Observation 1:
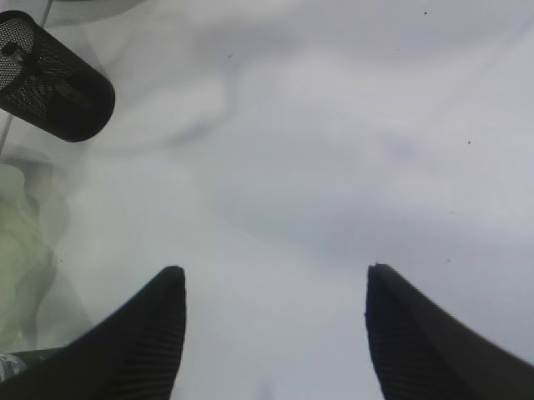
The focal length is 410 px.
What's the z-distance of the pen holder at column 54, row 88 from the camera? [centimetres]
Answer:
37.1
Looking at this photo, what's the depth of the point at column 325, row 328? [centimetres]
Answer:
30.4
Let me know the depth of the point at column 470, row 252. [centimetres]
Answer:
29.0
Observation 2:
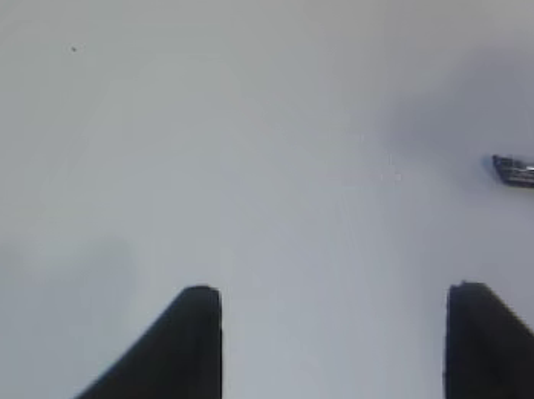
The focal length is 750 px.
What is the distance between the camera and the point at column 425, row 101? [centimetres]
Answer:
34.9
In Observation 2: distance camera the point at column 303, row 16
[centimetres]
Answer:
36.9
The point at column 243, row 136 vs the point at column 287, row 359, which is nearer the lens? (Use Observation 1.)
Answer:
point at column 287, row 359
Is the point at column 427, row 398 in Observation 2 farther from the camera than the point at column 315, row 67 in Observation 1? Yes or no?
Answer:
No.
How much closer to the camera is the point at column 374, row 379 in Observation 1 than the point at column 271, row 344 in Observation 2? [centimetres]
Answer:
4.9
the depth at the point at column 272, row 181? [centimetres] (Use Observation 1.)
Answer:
35.0
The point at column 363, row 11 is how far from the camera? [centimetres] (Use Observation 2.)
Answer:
36.5
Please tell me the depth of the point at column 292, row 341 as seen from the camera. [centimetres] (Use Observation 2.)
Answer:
33.4
